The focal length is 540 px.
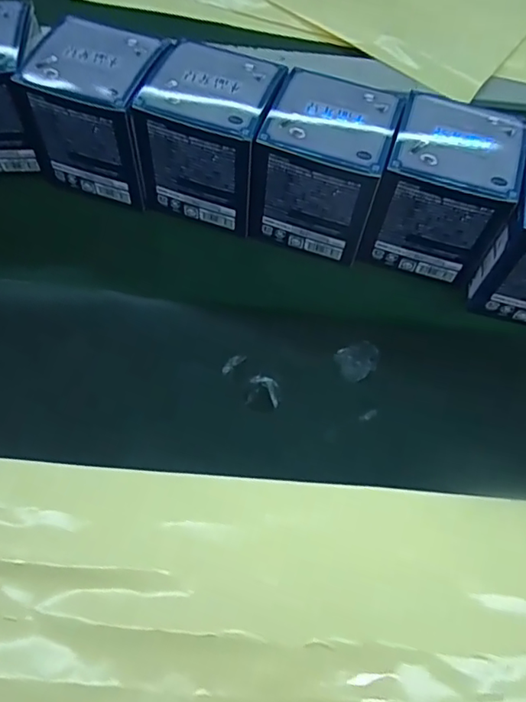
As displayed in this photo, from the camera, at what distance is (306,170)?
1.132 ft

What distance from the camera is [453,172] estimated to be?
335mm

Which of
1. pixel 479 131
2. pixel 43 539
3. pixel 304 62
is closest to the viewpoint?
pixel 43 539

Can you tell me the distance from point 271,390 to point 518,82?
40.0 centimetres

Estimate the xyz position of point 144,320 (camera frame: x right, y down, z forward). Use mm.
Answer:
(-86, -22, 396)

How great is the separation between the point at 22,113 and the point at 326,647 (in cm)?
38.6

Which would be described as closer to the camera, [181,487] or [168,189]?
[181,487]

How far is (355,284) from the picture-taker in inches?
16.39

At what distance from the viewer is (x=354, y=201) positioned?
35.2cm

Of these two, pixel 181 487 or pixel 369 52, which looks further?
pixel 369 52

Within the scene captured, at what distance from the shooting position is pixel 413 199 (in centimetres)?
34.6

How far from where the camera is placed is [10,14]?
1.255 ft

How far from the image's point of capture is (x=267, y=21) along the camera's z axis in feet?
1.742

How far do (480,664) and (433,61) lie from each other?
0.495 meters

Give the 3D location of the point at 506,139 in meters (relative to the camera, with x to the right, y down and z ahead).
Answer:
(0.154, -0.134, 0.344)

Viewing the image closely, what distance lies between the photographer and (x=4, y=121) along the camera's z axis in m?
0.382

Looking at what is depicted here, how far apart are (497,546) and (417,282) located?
0.191 meters

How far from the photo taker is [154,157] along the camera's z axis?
1.241 ft

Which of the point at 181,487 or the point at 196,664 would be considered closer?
the point at 196,664

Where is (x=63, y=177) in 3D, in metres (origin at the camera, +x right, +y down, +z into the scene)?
(-0.153, -0.133, 0.417)

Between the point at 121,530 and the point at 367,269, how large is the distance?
9.80 inches

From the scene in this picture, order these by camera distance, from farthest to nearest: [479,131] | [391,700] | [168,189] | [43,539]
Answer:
[168,189]
[479,131]
[43,539]
[391,700]

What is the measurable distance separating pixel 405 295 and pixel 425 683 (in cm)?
25.6
